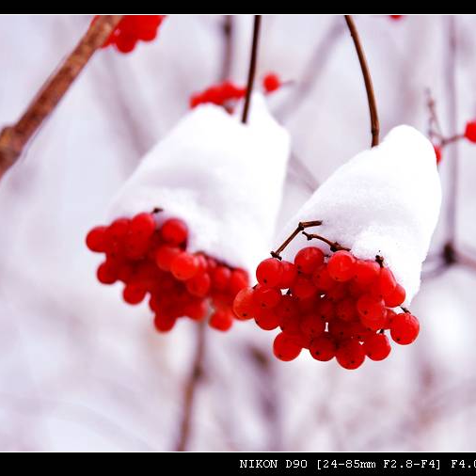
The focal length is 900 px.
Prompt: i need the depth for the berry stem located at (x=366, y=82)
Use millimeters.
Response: 280 millimeters

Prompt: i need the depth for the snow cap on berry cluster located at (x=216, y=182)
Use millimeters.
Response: 324 millimeters

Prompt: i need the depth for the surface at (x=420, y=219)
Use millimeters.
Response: 271 millimeters

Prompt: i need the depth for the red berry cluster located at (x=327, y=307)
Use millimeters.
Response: 267 millimeters

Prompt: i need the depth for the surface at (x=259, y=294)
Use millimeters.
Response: 267 millimeters

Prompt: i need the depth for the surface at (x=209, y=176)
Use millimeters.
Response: 324 millimeters

